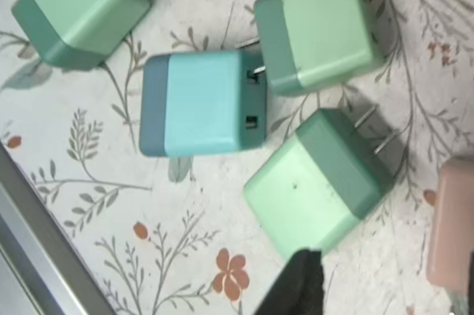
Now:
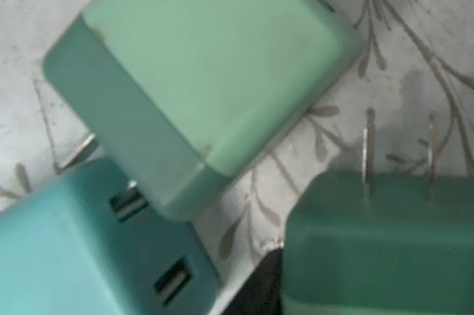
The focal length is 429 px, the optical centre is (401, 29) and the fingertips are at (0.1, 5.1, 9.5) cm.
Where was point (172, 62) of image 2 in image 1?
[303, 29]
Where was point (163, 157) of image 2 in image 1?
[281, 65]
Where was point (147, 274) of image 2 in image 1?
[246, 110]
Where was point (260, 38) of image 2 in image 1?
[340, 38]
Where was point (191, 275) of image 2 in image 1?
[257, 126]
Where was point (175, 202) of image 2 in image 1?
[276, 84]
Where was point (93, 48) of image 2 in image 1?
[277, 6]
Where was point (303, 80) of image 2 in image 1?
[348, 66]
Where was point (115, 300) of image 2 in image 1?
[232, 113]
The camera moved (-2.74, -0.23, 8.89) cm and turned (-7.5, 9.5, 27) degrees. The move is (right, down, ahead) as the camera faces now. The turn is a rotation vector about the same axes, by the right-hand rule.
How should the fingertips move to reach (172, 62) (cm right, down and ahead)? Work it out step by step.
Match in image 1: (303, 29)
Lens distortion: small
Without the rotation = (303, 29) rotated by (7.5, -9.5, -27) degrees = (225, 37)
Shift in x = 225 - 172 = 53 px
Pixels from centre = 225 - 401 = -176 px
Depth = (focal length * move right - pixels from centre * move ahead) / shift = (429 * (-2.74) - (-176) * 8.89) / 53 = (-1175.46 - (-1564.64)) / 53 = 389.18 / 53 = 7.3 cm
Right of the camera = (x - centre x) * depth / focal length = (172 - 401) * 7.3 / 429 = -3.9 cm
Down from the camera = (y - centre y) * depth / focal length = (62 - 29) * 7.3 / 429 = 0.6 cm
From the fingertips = (right, down, depth) - fingertips = (-3.9, 0.6, 7.3) - (0.1, 5.1, 9.5) = (-4.0, -4.5, -2.2) cm
Between the fingers? no
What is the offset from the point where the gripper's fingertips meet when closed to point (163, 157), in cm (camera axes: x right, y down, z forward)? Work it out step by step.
Match in image 1: (281, 65)
Lens distortion: small, but non-square pixels can throw off triangulation
Depth by eye: about 7.6 cm
Right of the camera: about -4.2 cm
Down from the camera: about 2.1 cm
From the fingertips = (right, down, depth) - fingertips = (-4.2, 2.1, 7.6) - (0.1, 5.1, 9.5) = (-4.3, -3.0, -1.9) cm
Between the fingers? no
